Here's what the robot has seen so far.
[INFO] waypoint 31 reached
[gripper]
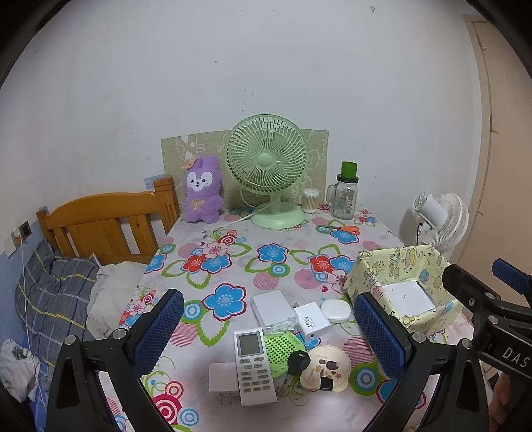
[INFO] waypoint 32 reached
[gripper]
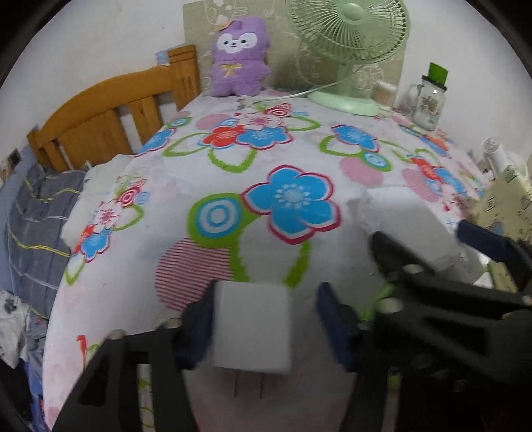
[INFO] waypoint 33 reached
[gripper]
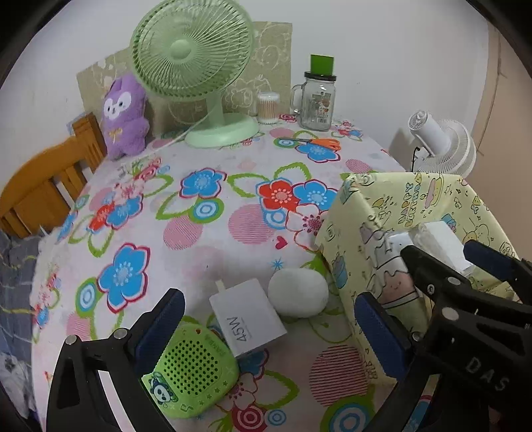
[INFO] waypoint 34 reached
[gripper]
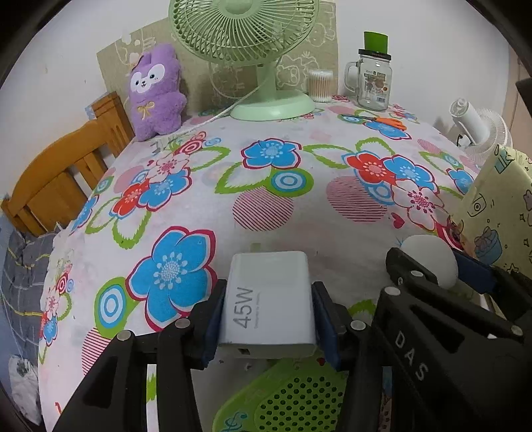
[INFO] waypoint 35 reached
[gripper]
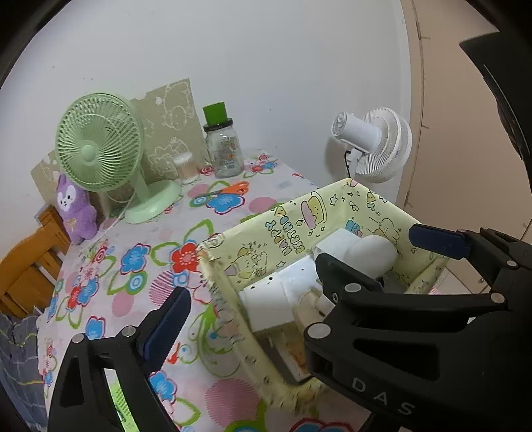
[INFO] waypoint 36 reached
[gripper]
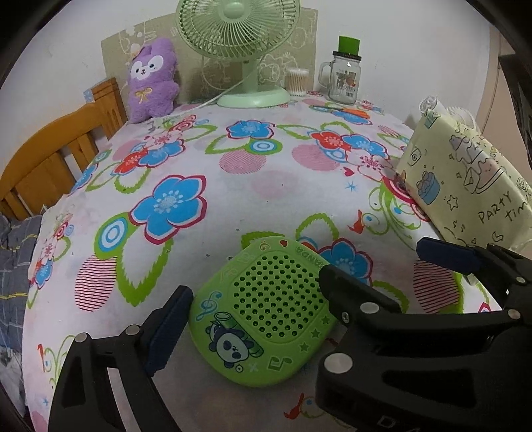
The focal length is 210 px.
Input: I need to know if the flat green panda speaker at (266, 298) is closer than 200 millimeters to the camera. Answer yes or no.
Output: Yes
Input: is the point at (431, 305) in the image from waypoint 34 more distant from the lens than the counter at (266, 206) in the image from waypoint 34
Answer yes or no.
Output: No
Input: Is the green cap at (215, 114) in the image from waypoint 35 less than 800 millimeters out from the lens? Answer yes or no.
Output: Yes
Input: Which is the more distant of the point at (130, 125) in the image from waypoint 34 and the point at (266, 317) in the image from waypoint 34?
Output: The point at (130, 125) in the image from waypoint 34
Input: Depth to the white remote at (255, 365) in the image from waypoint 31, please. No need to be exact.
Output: 227 millimeters
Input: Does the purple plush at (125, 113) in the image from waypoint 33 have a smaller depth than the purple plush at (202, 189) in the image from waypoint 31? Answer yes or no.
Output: Yes
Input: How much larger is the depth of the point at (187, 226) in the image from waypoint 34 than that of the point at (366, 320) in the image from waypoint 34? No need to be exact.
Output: 66 millimeters
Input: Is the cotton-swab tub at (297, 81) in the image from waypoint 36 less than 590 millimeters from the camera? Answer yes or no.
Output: Yes
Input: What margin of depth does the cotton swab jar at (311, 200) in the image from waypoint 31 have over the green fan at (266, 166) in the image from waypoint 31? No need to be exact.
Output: 204 millimeters
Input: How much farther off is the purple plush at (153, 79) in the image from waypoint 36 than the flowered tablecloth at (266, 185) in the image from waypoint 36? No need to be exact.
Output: 110 millimeters
